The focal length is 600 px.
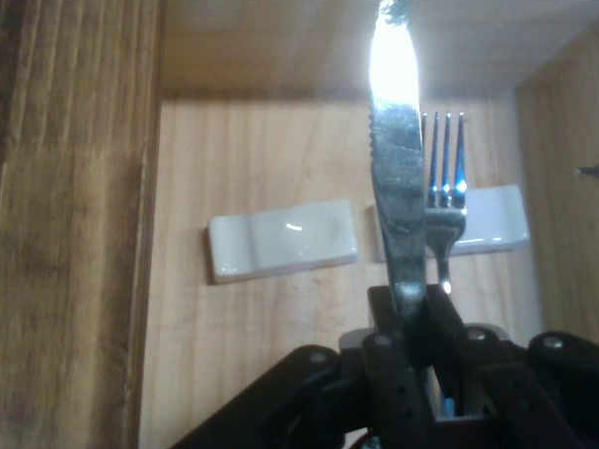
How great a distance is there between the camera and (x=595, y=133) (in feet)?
0.94

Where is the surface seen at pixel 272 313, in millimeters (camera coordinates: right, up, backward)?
(-14, -46, -306)

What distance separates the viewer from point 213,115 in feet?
1.10

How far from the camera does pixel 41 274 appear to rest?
0.655 ft

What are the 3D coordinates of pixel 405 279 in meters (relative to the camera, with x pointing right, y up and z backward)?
(0.030, -0.016, -0.169)

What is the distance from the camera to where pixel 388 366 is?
0.403 ft

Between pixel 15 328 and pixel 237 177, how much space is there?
0.509 ft

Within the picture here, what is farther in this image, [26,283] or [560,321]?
[560,321]

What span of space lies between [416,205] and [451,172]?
0.15 meters

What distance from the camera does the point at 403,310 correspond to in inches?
6.64

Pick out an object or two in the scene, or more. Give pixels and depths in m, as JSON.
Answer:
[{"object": "drawer floor", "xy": [252, 143], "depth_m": 0.331}, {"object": "fork", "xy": [445, 183], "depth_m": 0.303}, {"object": "knife", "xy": [395, 173], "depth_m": 0.166}]

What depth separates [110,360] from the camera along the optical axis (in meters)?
0.19

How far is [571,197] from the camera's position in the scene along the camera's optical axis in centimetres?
30.6

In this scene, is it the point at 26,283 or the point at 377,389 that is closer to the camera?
the point at 377,389

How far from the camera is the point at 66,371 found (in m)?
0.19

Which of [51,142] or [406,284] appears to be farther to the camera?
[51,142]

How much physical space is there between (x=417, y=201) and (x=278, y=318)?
15.5 centimetres

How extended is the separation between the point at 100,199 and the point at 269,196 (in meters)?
0.13
